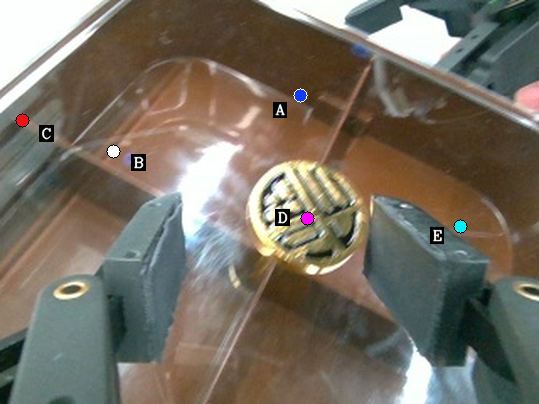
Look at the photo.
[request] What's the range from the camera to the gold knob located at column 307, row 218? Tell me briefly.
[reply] Estimated at 0.100 m.
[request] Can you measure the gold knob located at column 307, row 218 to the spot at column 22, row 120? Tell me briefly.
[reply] Approximately 0.127 m.
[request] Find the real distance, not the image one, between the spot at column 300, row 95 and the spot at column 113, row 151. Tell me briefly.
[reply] I get 0.114 m.
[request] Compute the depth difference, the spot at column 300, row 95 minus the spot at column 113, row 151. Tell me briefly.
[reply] About 0.031 m further away.
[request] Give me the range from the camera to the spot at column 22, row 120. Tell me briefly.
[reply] Depth: 0.145 m.
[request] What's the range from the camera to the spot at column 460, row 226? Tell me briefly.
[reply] 0.212 m, roughly.
